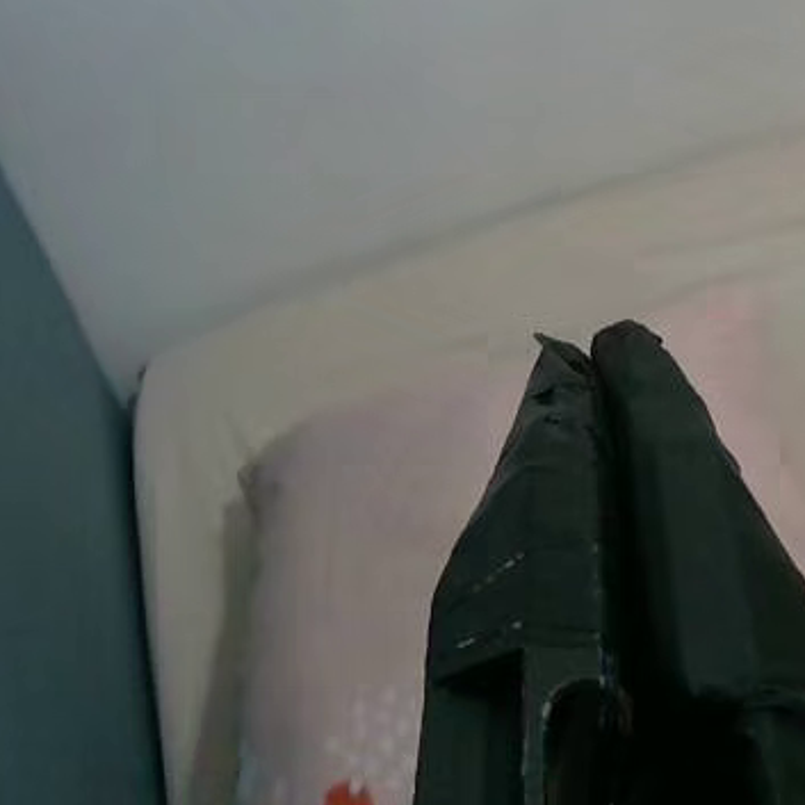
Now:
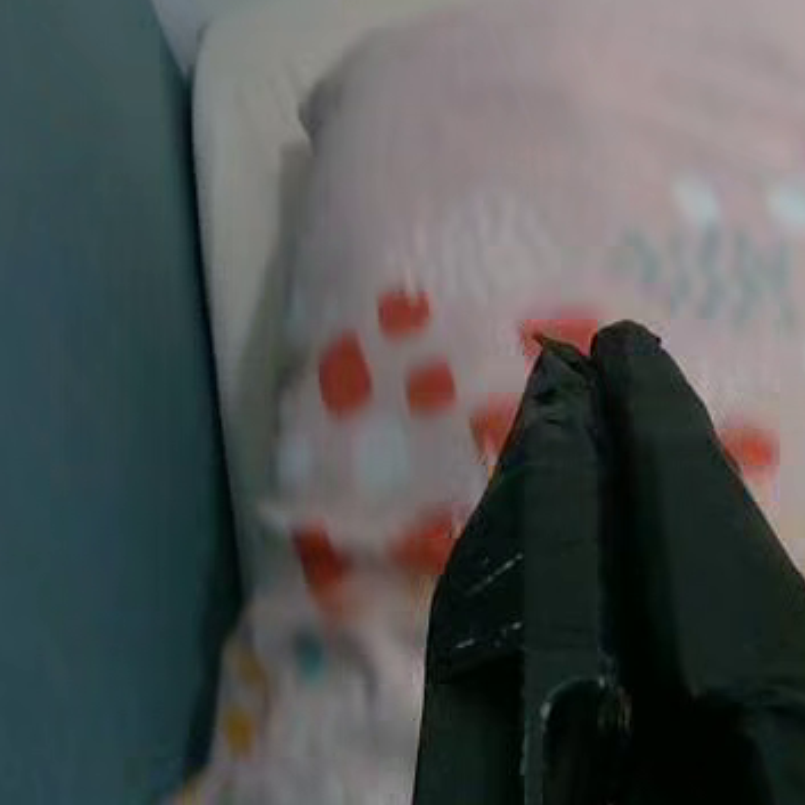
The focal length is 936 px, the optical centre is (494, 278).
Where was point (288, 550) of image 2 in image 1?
out of view
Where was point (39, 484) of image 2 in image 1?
out of view
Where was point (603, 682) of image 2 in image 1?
on the gripper
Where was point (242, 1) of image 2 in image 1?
[181, 343]
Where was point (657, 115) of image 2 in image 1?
hidden
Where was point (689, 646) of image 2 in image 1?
on the gripper
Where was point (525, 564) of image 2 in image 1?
on the gripper
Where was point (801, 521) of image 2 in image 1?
out of view
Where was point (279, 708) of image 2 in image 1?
out of view
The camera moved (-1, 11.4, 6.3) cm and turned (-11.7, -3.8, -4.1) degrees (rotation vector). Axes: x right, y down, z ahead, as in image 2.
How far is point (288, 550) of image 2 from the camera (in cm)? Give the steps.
Match in image 1: out of view, so can't triangulate
Depth by eye ≈ 31.0 cm
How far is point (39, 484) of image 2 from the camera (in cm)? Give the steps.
Match in image 1: out of view, so can't triangulate
Depth by eye ≈ 30.3 cm
